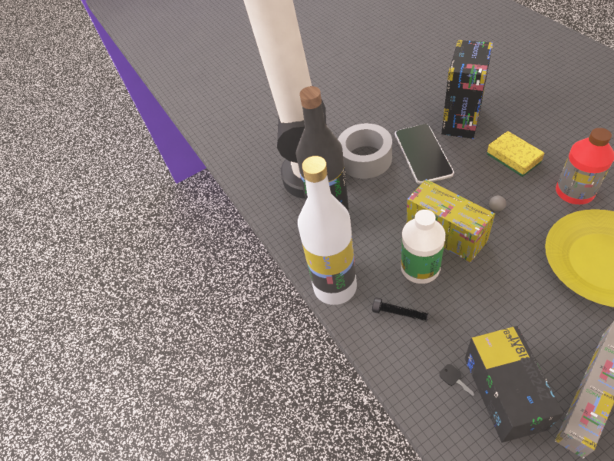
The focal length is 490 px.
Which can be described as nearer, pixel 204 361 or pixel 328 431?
pixel 328 431

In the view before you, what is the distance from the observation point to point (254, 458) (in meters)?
1.56

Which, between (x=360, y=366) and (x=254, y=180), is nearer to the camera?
(x=360, y=366)

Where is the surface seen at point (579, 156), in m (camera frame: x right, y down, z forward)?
(0.456, -0.124, 0.822)

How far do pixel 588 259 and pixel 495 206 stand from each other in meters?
0.17

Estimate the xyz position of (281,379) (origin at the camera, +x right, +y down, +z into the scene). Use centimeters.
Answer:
(-8.9, 51.6, 170.2)

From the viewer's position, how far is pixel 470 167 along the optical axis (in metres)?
0.97

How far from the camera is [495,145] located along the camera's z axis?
962mm

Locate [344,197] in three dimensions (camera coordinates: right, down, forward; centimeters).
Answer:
(6.5, -5.7, 85.8)

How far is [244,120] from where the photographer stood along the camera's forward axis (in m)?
1.15

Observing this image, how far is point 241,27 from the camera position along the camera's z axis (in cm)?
139.9

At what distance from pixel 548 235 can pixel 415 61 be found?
0.57 metres

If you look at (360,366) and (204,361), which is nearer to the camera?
(360,366)

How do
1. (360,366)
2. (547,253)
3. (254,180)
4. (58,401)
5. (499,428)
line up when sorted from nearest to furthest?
(499,428)
(360,366)
(547,253)
(254,180)
(58,401)

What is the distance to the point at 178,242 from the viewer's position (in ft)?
6.98

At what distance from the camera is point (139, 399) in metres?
1.73

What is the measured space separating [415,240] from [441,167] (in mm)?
277

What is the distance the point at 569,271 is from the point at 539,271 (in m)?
0.04

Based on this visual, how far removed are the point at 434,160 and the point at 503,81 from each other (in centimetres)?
30.1

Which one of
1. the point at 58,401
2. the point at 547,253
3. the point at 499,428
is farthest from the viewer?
the point at 58,401

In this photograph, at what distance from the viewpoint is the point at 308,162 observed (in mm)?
620

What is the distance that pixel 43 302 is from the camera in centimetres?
203.3

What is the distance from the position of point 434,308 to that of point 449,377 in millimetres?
117
